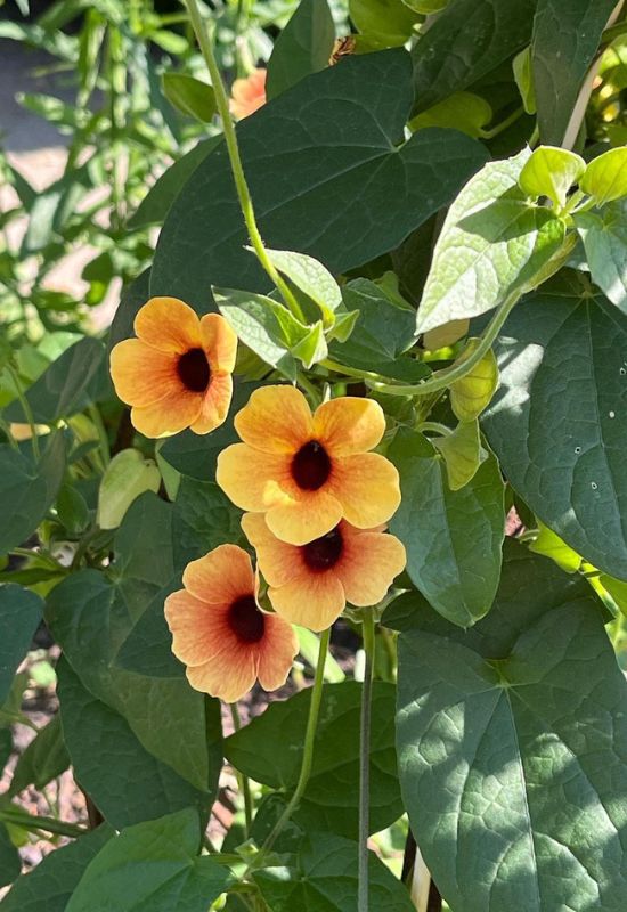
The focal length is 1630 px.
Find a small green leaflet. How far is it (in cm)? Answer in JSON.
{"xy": [487, 245], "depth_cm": 30.9}
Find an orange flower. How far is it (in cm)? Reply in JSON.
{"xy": [309, 463], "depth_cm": 33.7}
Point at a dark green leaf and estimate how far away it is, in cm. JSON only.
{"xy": [315, 181], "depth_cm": 39.5}
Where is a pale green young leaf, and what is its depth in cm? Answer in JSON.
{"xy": [449, 529], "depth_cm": 35.6}
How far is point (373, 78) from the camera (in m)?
0.402
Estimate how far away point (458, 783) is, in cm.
37.9
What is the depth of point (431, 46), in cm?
40.9
